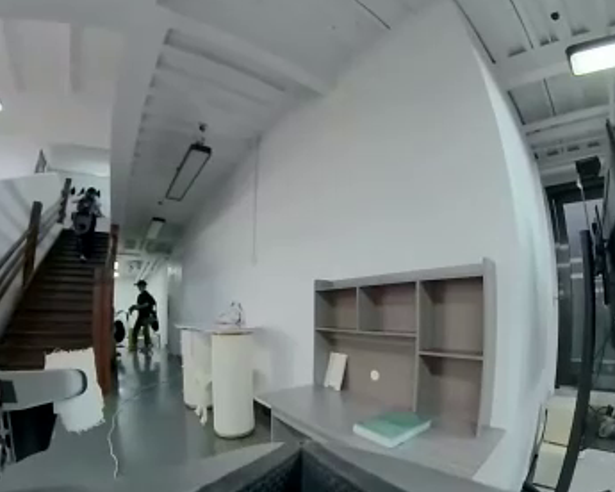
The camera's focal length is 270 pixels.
### Where in the image can you see the teal book? Answer "n/a" if you can't see it.
394,430

### Give the depth of pixel 229,319 relative to the camera. Reply in plain English.
About 2.46 m.

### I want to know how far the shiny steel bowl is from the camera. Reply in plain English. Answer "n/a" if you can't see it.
n/a

